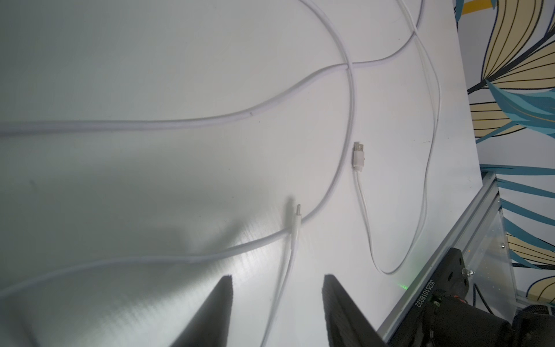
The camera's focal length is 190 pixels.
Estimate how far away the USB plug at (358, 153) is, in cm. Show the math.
Physical span ≈ 2.7 cm
Endpoints: (357, 171), (359, 143)
Span in pixels = √((359 − 357)² + (171 − 143)²) = 28 px
Depth = focal length × physical span ÷ span in pixels = 190 × 2.7 ÷ 28 = 18.3 cm
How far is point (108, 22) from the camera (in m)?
0.10
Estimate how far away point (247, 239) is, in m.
0.14
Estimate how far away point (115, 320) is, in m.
0.10
